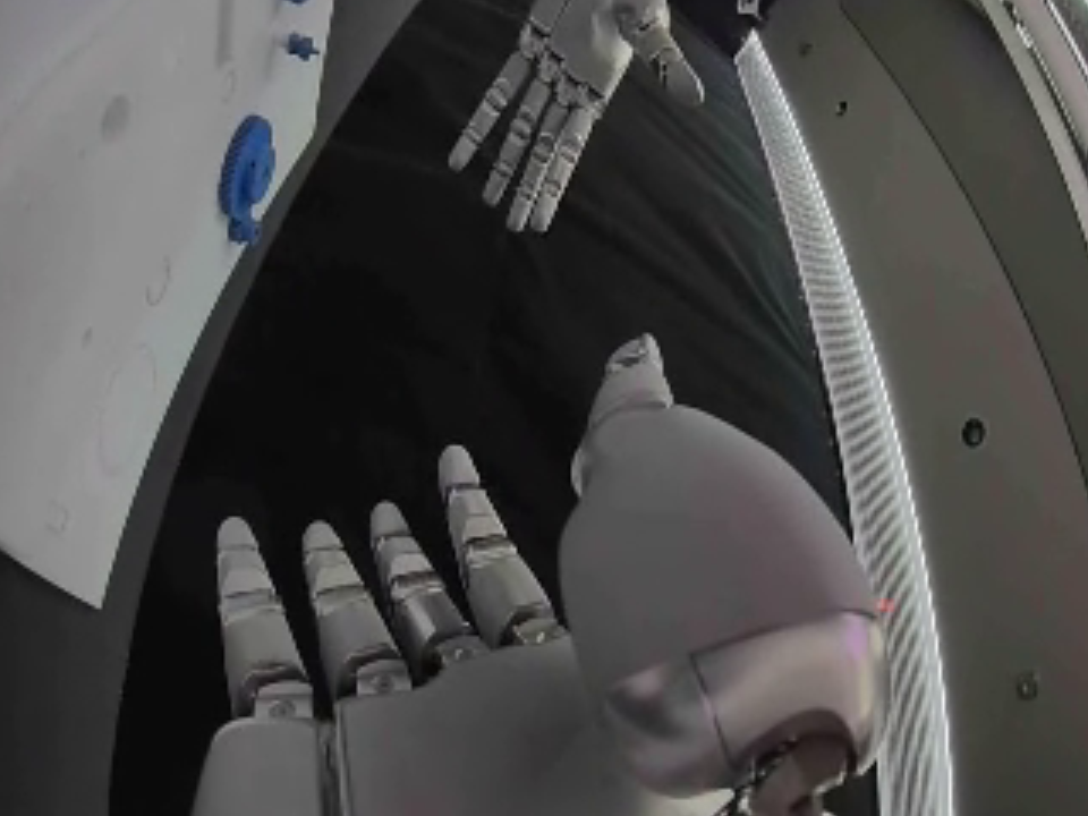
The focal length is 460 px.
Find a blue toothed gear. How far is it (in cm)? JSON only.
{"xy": [249, 161], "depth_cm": 25.6}
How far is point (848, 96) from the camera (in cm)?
211.6
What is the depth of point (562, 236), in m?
1.10
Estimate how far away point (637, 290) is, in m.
1.15
